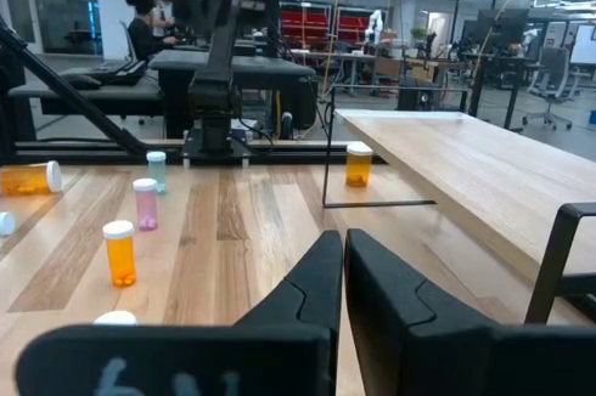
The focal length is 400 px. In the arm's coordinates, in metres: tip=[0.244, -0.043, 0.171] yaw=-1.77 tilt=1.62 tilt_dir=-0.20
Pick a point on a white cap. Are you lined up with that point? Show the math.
White cap: at (119, 230)
Going straight down, the gripper lands: below the image
Error right in the image ≈ -0.179 m
Error up in the image ≈ 0.235 m
Image right, in the arm's axes = (cos(yaw), sin(yaw)) = (cos(-1.77), sin(-1.77)) = (-0.198, -0.980)
Image up, in the arm's axes = (-sin(yaw), cos(yaw)) = (0.980, -0.198)
Move = error right * image right + error up * image up = -0.179 * (-0.198, -0.980) + 0.235 * (0.980, -0.198) = (0.266, 0.129) m
New position = tip + move = (0.244, -0.043) + (0.266, 0.129) = (0.510, 0.086) m
Length of the move = sqrt(0.266^2 + 0.129^2) = 0.296 m
Lined up (within 0.02 m)? 0.296 >= 0.02, so no
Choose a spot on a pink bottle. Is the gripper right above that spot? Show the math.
Pink bottle: at (144, 185)
Going straight down, the gripper lands: below the image
Error right in the image ≈ -0.199 m
Error up in the image ≈ 0.346 m
Image right, in the arm's axes = (cos(yaw), sin(yaw)) = (cos(-1.77), sin(-1.77)) = (-0.198, -0.980)
Image up, in the arm's axes = (-sin(yaw), cos(yaw)) = (0.980, -0.198)
Move = error right * image right + error up * image up = -0.199 * (-0.198, -0.980) + 0.346 * (0.980, -0.198) = (0.378, 0.127) m
New position = tip + move = (0.244, -0.043) + (0.378, 0.127) = (0.622, 0.084) m
Length of the move = sqrt(0.378^2 + 0.127^2) = 0.399 m
Lined up (within 0.02 m)? 0.399 >= 0.02, so no
